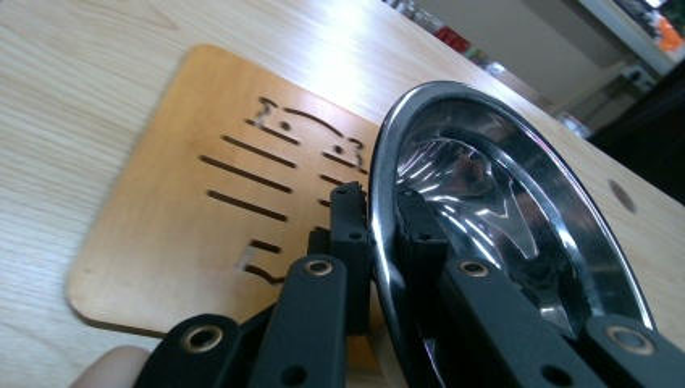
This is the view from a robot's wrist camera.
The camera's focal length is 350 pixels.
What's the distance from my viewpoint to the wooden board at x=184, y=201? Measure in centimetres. 13.1 centimetres
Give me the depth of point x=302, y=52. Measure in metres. 0.228 metres
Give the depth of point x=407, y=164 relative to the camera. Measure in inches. 6.7 inches
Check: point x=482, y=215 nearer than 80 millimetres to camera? no
